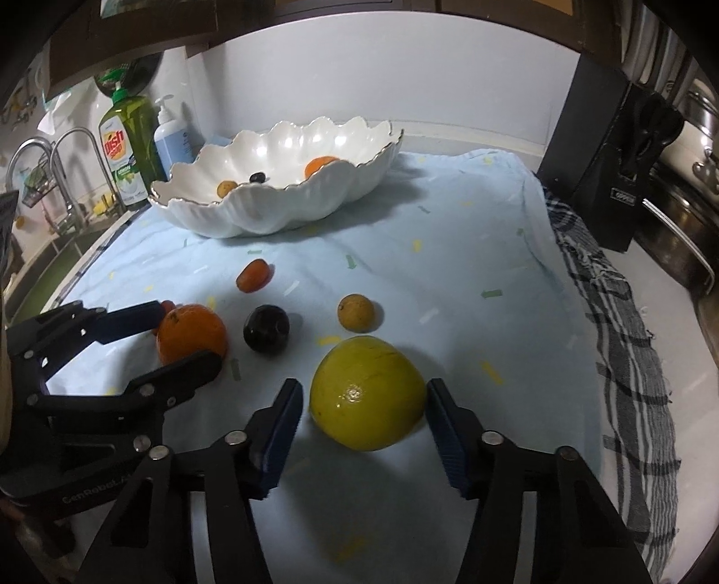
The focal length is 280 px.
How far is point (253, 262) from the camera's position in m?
0.20

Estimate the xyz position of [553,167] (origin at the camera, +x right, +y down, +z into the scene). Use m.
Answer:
(0.258, -0.192, 0.273)

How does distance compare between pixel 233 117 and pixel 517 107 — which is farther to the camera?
pixel 233 117

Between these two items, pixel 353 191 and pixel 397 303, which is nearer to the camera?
pixel 397 303

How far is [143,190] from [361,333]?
1.630 ft

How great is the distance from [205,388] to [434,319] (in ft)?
0.47

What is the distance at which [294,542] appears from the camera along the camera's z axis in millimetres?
85

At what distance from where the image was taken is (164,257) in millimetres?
235

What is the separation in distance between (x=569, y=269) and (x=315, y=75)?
41.5 cm

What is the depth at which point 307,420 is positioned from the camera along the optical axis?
0.13 meters

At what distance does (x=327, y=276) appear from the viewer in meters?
0.19

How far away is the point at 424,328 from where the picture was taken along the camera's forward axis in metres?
0.16

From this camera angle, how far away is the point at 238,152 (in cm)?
33.3

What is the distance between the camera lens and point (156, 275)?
0.21m

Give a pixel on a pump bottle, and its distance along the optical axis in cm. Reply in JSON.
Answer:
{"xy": [173, 134], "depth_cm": 31.5}

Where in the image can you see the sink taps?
(61,192)

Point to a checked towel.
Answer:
(616,323)

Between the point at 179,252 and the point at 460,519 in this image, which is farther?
the point at 179,252

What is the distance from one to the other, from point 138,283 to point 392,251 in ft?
0.82

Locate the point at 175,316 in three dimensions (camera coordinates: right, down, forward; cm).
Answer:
(-10.8, 0.4, 13.2)

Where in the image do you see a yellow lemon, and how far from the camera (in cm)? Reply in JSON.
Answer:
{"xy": [367, 393], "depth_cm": 9.2}
